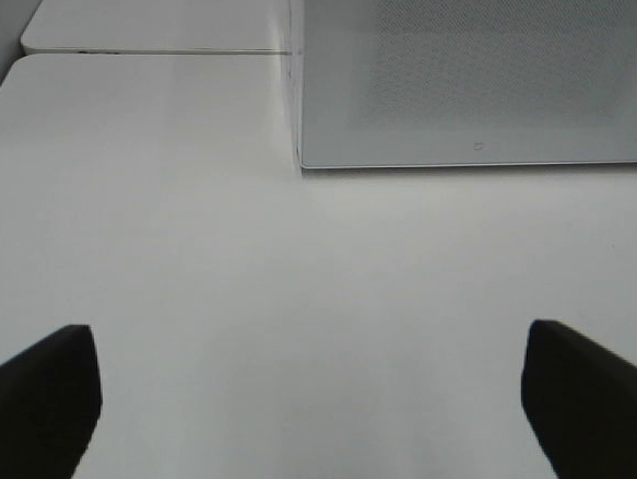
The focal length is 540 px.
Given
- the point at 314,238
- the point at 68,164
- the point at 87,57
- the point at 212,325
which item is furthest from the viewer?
the point at 87,57

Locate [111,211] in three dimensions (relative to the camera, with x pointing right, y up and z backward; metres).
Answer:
(-0.181, 0.024, -0.472)

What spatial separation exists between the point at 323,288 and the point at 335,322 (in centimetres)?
3.1

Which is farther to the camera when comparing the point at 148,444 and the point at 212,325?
the point at 212,325

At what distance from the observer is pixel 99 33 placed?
66.6 cm

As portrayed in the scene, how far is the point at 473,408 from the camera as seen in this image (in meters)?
0.359

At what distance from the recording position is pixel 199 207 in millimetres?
477

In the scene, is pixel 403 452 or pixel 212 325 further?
pixel 212 325

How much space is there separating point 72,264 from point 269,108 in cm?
25.5

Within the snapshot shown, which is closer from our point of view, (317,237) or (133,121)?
(317,237)

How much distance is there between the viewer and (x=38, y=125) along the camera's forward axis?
549 millimetres

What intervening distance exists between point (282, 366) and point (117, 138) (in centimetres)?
30.4

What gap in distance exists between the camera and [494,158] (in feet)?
1.600

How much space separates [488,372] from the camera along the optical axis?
374mm

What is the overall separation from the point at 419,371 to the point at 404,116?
20.5 cm

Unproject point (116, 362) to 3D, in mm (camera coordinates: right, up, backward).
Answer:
(-140, -85, -378)

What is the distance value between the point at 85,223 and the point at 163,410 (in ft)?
0.626

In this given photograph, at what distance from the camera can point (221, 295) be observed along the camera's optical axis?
1.362 feet

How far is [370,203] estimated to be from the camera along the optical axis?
0.476m

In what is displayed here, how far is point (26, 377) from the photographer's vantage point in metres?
0.094

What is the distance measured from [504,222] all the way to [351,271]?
5.64 inches

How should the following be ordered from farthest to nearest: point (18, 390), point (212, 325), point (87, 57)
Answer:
point (87, 57), point (212, 325), point (18, 390)

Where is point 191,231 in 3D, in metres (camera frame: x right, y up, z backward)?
(-0.108, 0.007, -0.458)
